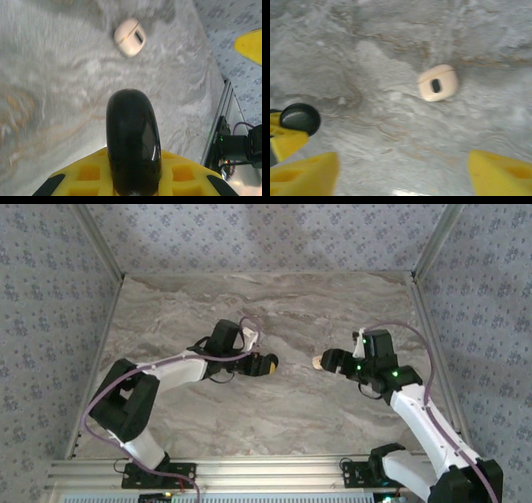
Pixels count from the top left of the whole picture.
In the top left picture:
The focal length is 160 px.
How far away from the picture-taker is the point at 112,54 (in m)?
0.222

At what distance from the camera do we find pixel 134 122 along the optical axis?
60 mm

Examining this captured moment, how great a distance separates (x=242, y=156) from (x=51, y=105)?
0.417m

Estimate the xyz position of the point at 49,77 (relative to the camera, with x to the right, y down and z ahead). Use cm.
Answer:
(-8.3, -2.1, 15.9)

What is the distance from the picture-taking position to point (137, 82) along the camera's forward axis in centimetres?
24.9

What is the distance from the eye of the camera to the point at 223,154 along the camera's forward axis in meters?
0.399

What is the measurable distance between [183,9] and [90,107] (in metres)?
0.391

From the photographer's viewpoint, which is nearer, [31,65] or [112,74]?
[31,65]

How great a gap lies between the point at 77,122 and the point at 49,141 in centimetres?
3.3

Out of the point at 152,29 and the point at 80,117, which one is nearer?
the point at 80,117

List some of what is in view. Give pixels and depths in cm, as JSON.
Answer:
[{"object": "charging case", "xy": [132, 135], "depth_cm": 5.8}]

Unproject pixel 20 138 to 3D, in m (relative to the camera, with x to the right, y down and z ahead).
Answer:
(-0.095, 0.034, 0.134)

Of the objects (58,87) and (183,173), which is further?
(58,87)

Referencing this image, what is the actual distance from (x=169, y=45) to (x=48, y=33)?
0.242m

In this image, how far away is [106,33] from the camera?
0.221m

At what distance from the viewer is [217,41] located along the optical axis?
22.72 inches

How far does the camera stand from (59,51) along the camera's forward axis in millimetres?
171

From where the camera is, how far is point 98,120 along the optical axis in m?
0.190
